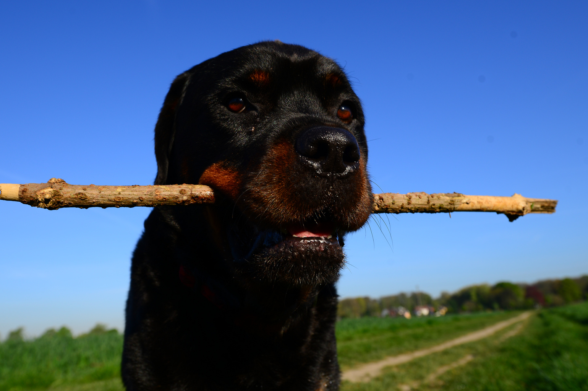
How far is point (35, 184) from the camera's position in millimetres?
1518

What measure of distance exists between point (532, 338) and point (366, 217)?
14473 millimetres

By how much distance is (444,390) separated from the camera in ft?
18.1

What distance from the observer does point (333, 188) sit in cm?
163

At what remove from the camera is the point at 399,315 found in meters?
56.1

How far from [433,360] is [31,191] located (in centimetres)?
954

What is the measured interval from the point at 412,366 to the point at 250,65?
8.07 metres

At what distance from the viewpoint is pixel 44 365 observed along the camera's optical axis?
356 inches

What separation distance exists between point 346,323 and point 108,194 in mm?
24711

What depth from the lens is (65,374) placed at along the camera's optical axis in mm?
8518

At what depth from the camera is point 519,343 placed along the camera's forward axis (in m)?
11.6

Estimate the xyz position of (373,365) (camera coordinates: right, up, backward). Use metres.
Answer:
(1.84, -3.93, -8.56)

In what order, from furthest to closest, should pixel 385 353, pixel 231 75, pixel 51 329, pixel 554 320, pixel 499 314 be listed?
1. pixel 499 314
2. pixel 554 320
3. pixel 51 329
4. pixel 385 353
5. pixel 231 75

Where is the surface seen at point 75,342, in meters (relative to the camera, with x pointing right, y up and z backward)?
(-7.04, -4.70, -11.81)

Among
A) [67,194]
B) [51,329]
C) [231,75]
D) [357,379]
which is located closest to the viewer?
[67,194]

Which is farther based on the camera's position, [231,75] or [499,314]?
[499,314]

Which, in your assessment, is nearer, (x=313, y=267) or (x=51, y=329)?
(x=313, y=267)

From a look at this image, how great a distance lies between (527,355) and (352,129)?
28.4 feet

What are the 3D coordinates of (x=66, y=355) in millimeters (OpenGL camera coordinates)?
(-6192, -4340, -9991)

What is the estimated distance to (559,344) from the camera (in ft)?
29.0

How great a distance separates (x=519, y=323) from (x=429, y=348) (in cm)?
2328

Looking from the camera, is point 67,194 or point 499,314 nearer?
point 67,194

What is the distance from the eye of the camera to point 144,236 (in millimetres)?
2687
